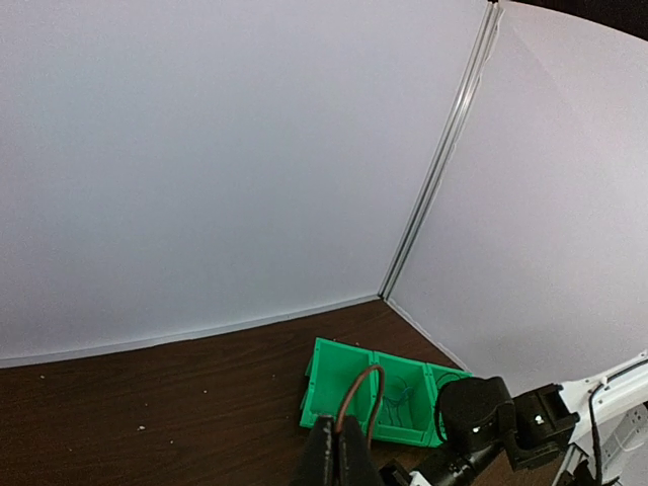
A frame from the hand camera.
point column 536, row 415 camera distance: 11.6 in.
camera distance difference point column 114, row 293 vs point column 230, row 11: 4.8 in.
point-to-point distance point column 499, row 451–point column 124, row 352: 24.9 in.
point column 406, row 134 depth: 30.7 in.
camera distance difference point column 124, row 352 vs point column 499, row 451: 9.8 in.
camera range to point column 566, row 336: 26.0 in.
